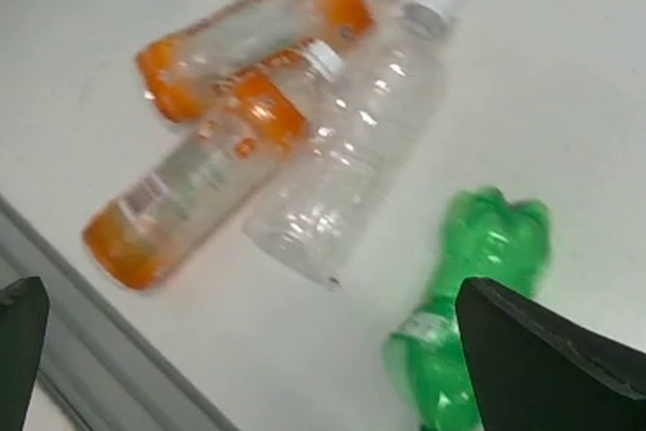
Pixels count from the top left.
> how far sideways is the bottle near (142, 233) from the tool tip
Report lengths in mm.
left by 75 millimeters
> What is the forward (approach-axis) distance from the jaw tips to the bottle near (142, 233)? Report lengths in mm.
205 millimeters
